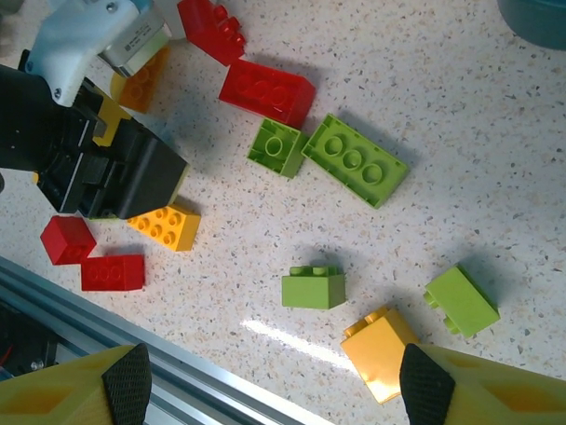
If you pull the yellow lego at (x=376, y=340) toward the centre of the photo, on which side of it are you, right or left? Answer: Left
After mirroring the image top-to-bottom, is the small green brick at (x=452, y=291) on the left or right side? Answer: Right
